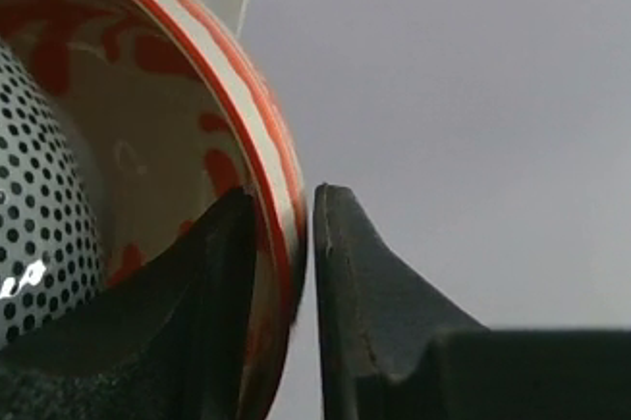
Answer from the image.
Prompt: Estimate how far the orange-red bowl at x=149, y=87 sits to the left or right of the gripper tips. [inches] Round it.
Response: Left 1 in.

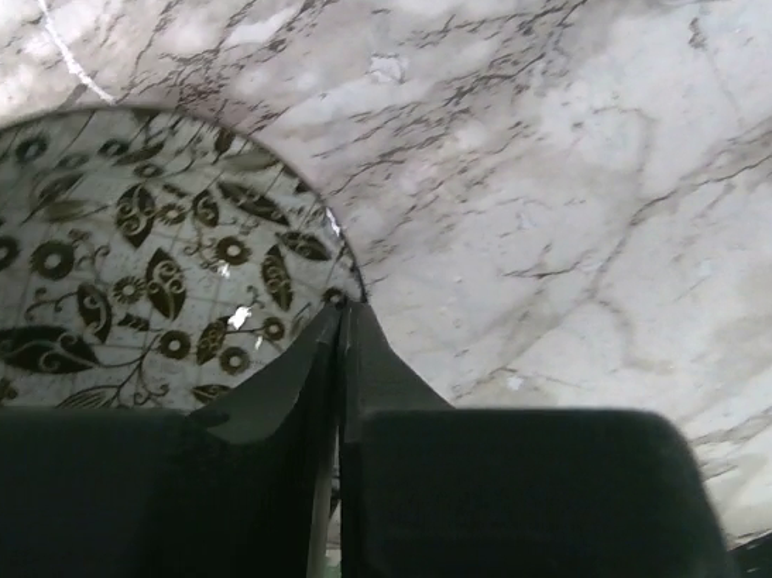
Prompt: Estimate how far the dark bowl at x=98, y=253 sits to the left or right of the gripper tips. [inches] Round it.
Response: Left 3 in.

